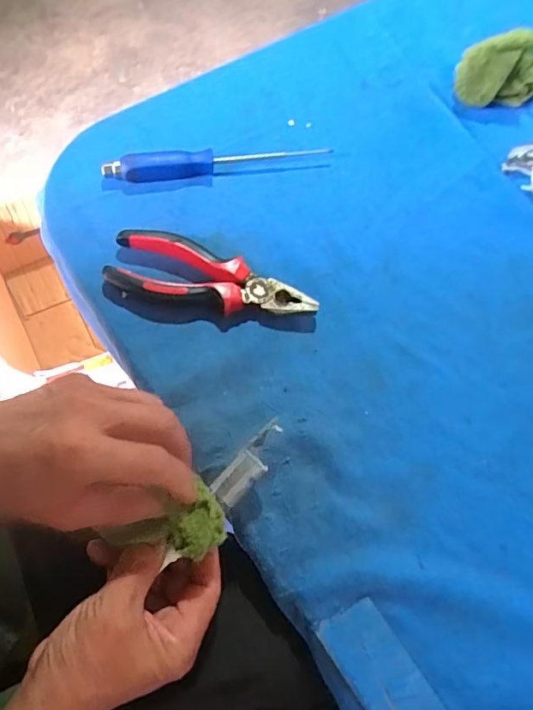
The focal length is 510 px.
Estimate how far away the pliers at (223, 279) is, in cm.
39.2
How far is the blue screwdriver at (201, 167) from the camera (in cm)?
43.4
